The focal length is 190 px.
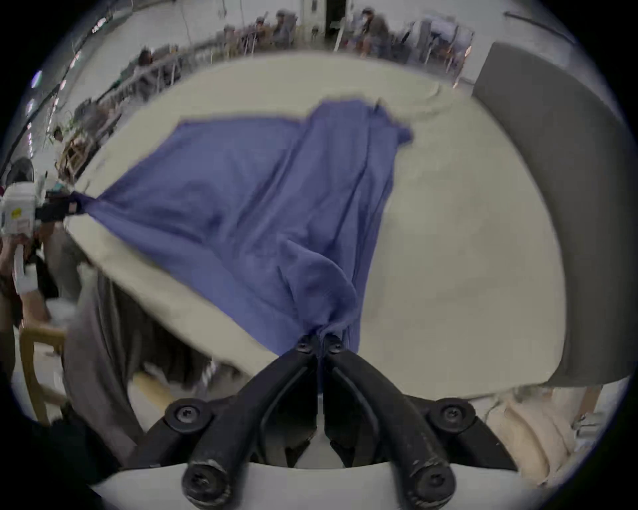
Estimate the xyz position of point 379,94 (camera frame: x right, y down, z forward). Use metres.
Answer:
(0.180, -0.475, 0.406)

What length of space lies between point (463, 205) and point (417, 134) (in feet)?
0.647

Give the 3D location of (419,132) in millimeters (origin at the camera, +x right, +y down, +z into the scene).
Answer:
(225, -276, 326)

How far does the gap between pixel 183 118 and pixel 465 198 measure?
744mm

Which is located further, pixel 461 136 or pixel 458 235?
pixel 461 136

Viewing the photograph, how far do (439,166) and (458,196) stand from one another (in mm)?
72

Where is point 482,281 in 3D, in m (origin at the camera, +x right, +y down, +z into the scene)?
(0.245, 0.039, 0.212)

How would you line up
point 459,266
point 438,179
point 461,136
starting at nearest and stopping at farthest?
point 459,266, point 438,179, point 461,136

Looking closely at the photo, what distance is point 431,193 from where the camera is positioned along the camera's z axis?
26.0cm

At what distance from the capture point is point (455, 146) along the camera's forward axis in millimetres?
318

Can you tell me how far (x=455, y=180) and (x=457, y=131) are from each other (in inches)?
10.10

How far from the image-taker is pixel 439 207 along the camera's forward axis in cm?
24.8

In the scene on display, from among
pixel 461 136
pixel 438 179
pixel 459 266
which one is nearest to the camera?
pixel 459 266

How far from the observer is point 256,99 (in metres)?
0.366

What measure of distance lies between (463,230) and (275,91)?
0.579 meters

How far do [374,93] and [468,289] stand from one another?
21.97 inches

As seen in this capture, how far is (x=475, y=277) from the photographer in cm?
21.5

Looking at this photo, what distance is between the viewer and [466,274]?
218 millimetres

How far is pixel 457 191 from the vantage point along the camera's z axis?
0.847ft

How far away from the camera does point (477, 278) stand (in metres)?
0.214

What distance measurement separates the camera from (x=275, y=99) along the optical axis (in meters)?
0.369

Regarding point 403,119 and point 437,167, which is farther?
point 403,119

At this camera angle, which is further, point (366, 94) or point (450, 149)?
point (366, 94)
